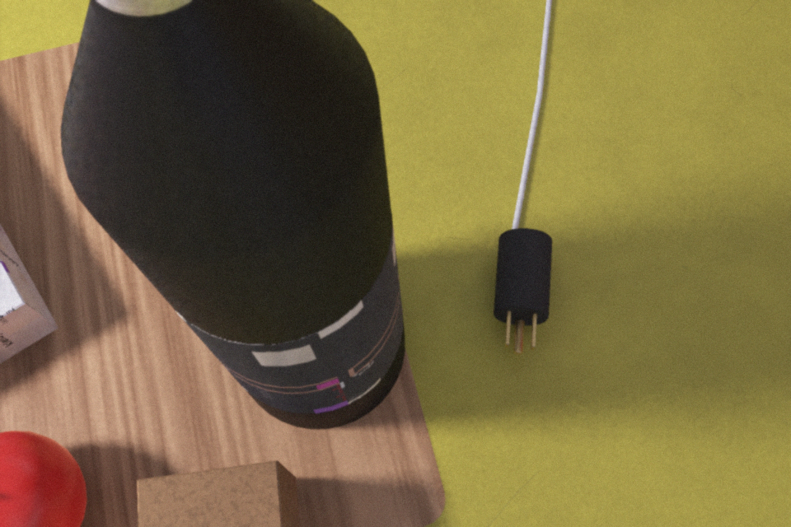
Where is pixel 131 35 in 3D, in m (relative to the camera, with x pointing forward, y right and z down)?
(0.184, -0.055, -0.048)

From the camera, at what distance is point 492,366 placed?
45.0 cm

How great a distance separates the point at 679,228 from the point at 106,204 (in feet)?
1.106

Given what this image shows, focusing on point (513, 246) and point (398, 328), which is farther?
point (513, 246)

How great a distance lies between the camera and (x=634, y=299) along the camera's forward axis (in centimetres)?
46.0

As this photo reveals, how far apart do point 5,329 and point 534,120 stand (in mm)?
301

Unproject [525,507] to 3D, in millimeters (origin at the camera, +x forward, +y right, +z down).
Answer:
(425, 63, 118)

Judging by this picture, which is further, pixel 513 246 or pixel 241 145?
pixel 513 246

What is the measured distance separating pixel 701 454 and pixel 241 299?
0.276m

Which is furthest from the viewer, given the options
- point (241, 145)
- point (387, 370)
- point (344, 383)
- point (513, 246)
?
point (513, 246)

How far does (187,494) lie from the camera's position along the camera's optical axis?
0.377 meters

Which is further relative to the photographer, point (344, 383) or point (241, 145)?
point (344, 383)

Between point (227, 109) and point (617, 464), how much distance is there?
11.99 inches

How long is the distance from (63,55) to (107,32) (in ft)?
1.234

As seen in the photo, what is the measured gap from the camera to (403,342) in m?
0.435

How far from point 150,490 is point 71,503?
1.78 inches

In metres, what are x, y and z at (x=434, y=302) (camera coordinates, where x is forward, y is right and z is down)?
(0.464, 0.021, 0.021)

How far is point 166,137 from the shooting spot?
0.201m

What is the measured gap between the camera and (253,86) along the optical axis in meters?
0.200

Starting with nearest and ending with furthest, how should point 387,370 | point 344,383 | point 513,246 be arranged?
point 344,383 < point 387,370 < point 513,246

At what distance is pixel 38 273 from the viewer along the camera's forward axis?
479 millimetres

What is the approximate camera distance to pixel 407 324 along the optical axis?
46.1 cm

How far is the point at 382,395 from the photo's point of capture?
0.438 metres
